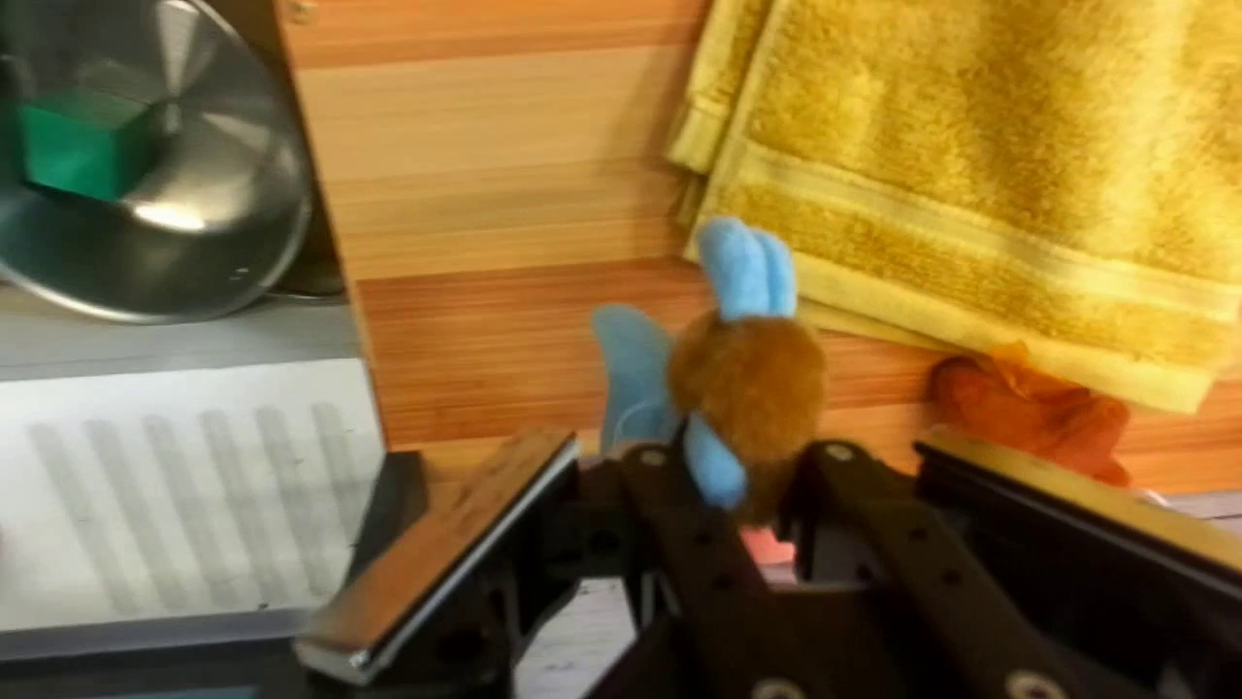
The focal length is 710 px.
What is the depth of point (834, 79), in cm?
18.7
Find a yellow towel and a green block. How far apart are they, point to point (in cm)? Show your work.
Yellow towel: at (981, 147), depth ~ 19.2 cm
Green block: at (88, 129), depth ~ 25.4 cm
Offset across the image ~ 28.8 cm
Depth offset = 25.4 - 19.2 = 6.2 cm
Distance = sqrt(offset across the image**2 + depth offset**2) = sqrt(28.8**2 + 6.2**2) = 29.5 cm
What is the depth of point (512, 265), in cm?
21.6
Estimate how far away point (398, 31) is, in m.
0.186
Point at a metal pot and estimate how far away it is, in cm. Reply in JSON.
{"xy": [166, 255], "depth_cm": 27.4}
